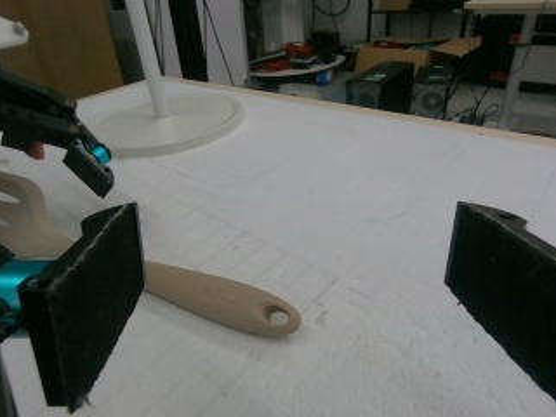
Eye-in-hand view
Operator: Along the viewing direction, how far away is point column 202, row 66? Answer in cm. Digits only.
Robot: 153.0
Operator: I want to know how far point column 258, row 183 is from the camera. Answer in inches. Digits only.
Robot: 13.4
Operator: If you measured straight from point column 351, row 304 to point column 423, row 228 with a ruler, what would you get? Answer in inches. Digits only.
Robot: 3.5
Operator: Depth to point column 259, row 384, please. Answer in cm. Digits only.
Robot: 17.5
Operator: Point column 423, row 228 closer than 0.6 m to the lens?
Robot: yes
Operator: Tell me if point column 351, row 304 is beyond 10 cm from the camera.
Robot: yes
